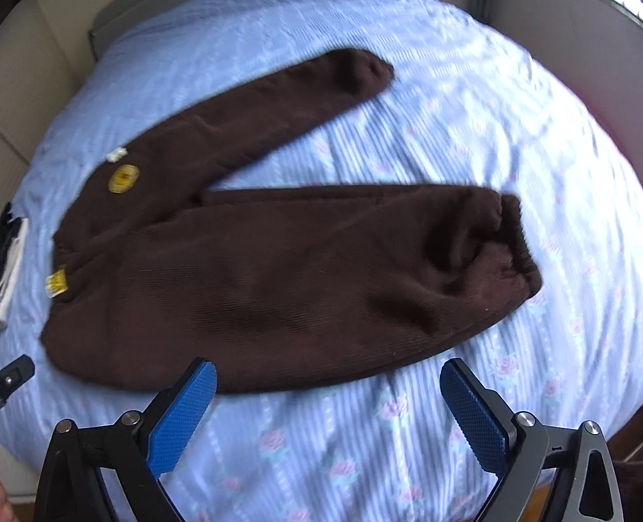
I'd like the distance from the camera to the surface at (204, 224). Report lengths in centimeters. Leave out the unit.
22.8
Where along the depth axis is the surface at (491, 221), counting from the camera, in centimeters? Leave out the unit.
17.9
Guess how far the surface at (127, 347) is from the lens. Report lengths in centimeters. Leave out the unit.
18.4
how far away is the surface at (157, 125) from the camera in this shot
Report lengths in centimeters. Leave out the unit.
28.4
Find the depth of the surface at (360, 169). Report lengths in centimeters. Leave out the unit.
26.1
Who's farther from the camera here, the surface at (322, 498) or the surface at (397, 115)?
surface at (397, 115)
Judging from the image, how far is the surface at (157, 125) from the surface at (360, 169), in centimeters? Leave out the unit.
26.7
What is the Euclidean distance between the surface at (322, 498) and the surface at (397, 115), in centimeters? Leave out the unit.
39.5
